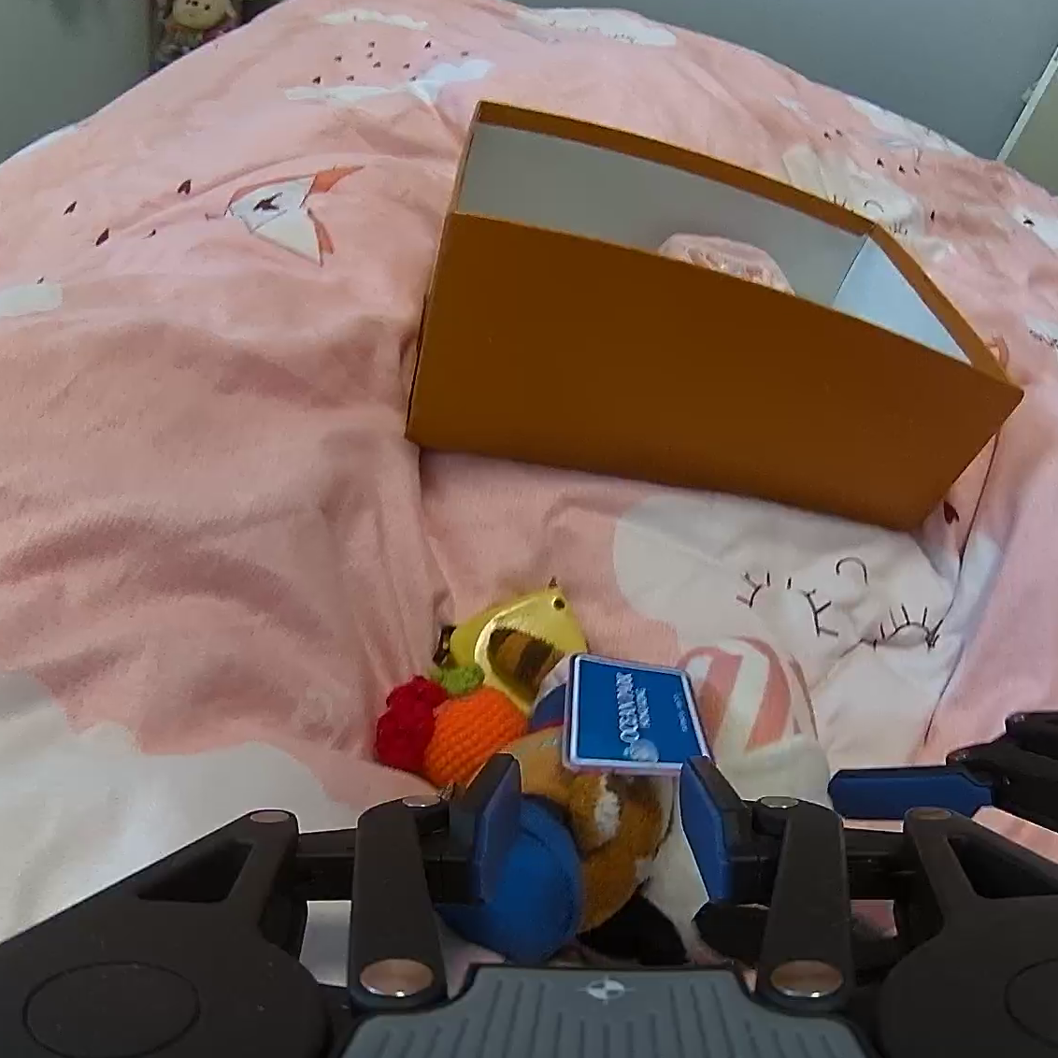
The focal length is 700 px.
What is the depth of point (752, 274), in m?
0.423
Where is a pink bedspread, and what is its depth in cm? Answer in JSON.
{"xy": [133, 471], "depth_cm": 18.5}
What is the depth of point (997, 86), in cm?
142.5
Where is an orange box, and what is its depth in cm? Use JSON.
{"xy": [694, 395], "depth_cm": 30.2}
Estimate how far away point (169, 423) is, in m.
0.208
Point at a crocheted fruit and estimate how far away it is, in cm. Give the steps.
Position in the image: (451, 726)
Edges: (425, 766), (509, 698)
Size in pixels = √((509 - 425)² + (766 - 698)²) = 108 px
Actual size ≈ 3.9 cm
Distance from the camera = focal length · actual size / size in pixels = 700 · 3.9 / 108 = 25.3 cm
